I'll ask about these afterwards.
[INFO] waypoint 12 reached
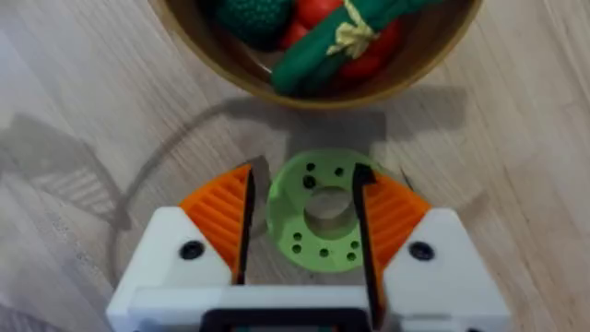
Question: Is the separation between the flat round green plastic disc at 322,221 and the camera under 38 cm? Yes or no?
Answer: Yes.

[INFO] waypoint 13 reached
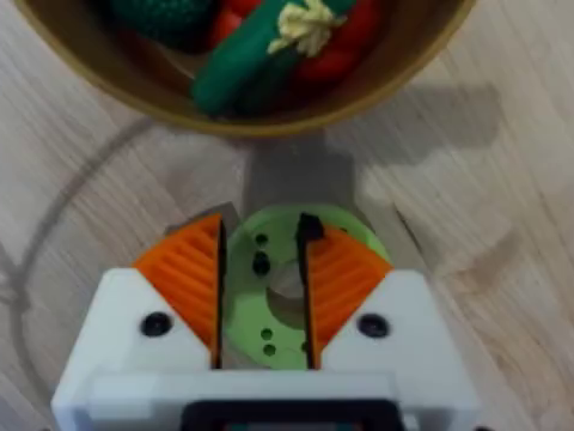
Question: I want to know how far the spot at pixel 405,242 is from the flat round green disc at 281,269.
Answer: Best guess: 7.0 cm.

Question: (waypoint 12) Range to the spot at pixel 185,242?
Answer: It's about 14.7 cm away.

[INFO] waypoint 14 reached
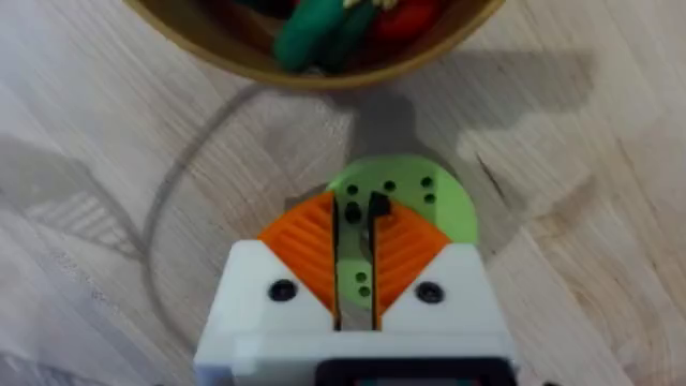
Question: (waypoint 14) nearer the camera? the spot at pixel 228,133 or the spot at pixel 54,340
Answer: That would be the spot at pixel 228,133.

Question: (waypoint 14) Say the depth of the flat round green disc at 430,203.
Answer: Approximately 21.3 cm.

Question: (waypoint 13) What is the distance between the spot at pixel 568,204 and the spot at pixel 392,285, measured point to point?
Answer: That's roughly 13.4 cm.

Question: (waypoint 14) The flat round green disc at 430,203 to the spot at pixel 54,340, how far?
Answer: They're about 24.9 cm apart.

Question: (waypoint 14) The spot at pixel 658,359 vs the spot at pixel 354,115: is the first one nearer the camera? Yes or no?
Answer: No.

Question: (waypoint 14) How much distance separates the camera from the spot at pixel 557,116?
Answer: The depth is 20.8 cm.

